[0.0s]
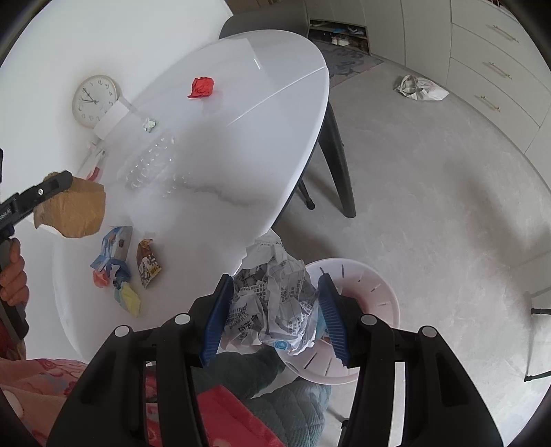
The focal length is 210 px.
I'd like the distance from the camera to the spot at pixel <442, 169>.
Around 33.9 inches.
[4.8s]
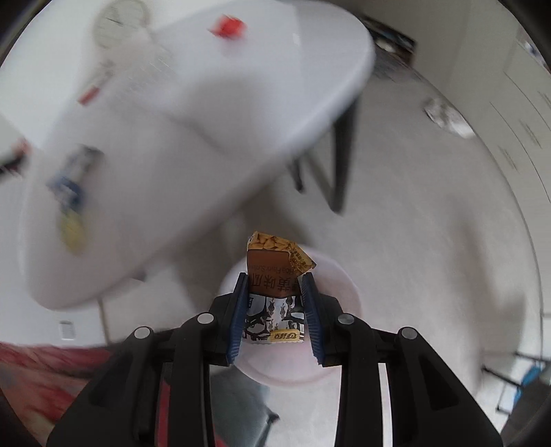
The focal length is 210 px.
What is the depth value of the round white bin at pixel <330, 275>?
I'd estimate 15.7 inches.
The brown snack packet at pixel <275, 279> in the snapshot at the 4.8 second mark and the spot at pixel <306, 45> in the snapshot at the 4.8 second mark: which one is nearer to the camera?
That's the brown snack packet at pixel <275, 279> in the snapshot at the 4.8 second mark.
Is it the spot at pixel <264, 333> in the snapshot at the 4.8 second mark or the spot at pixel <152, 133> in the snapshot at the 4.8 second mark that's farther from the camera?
My answer is the spot at pixel <152, 133> in the snapshot at the 4.8 second mark.
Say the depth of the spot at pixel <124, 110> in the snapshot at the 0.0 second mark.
Looks like 25.5 inches.
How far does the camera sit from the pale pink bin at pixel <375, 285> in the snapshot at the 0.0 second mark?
That's 16.0 inches.
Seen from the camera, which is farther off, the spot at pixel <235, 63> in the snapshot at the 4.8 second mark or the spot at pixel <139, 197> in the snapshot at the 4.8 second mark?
It would be the spot at pixel <235, 63> in the snapshot at the 4.8 second mark.
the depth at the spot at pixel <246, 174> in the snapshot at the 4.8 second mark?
About 6.4 inches from the camera.
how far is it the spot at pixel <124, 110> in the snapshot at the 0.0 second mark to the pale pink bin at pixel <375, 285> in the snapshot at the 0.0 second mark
The distance is about 43.7 inches.
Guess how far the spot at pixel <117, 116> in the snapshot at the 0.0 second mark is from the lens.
Estimated at 25.5 inches.
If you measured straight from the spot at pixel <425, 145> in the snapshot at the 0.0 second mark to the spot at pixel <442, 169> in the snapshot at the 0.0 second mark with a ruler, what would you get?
7.0 inches or so.
